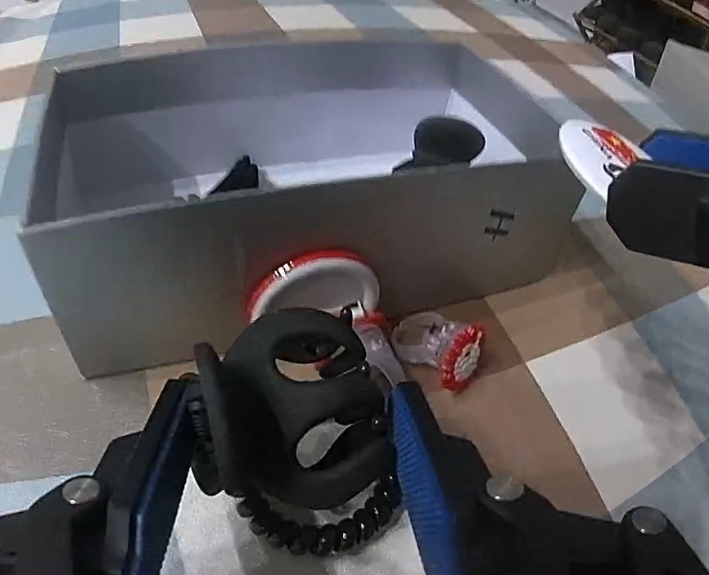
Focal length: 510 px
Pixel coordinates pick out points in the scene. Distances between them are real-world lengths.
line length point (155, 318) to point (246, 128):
0.106 m
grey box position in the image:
(291, 235)
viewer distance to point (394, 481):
0.132 m
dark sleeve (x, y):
dark sleeve not visible
